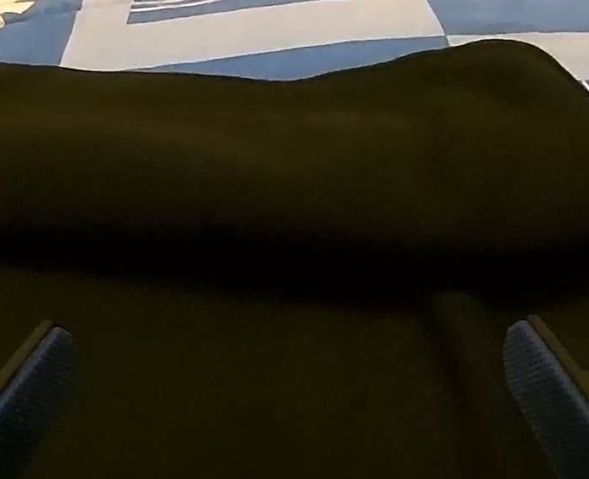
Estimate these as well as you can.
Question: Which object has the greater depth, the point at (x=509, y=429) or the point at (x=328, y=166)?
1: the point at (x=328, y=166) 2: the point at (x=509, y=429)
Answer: 1: the point at (x=328, y=166)

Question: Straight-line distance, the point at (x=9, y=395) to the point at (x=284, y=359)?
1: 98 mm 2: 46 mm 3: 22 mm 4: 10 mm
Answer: 1: 98 mm

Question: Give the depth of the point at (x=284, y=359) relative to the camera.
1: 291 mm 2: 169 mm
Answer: 2: 169 mm

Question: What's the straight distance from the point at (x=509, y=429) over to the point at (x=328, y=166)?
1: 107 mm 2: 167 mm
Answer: 1: 107 mm

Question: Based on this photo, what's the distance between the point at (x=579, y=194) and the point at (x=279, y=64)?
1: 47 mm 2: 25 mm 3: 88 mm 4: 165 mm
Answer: 4: 165 mm

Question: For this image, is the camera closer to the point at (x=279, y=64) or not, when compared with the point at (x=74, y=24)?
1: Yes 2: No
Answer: 1: Yes

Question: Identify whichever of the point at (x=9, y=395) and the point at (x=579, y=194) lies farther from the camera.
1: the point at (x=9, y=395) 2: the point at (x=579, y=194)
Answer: 2: the point at (x=579, y=194)

